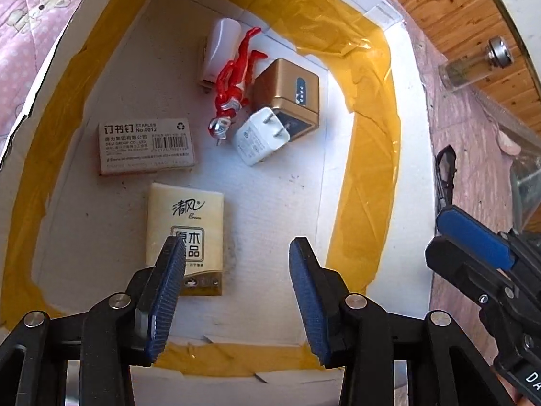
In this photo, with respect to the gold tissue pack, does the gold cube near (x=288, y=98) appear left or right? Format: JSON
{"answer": "right"}

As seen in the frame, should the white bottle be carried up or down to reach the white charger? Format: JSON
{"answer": "down"}

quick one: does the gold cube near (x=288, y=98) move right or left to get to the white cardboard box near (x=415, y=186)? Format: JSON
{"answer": "right"}

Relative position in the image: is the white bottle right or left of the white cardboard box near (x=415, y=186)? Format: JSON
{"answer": "left"}

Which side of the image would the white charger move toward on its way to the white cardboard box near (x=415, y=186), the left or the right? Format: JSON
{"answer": "right"}

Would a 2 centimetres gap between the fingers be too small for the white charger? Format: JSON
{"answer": true}

